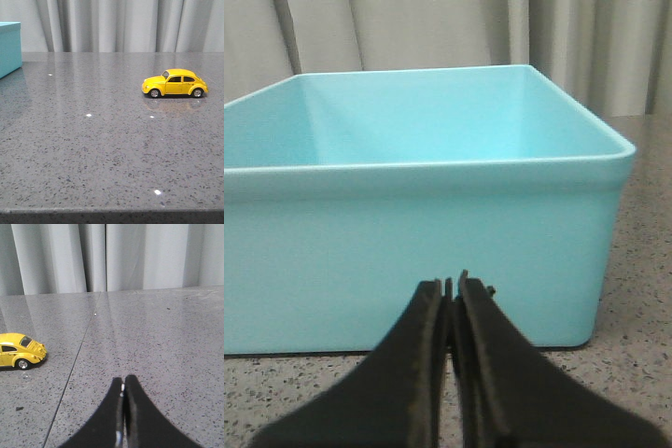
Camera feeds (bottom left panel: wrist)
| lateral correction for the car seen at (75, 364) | left |
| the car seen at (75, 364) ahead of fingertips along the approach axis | 18.1 centimeters |
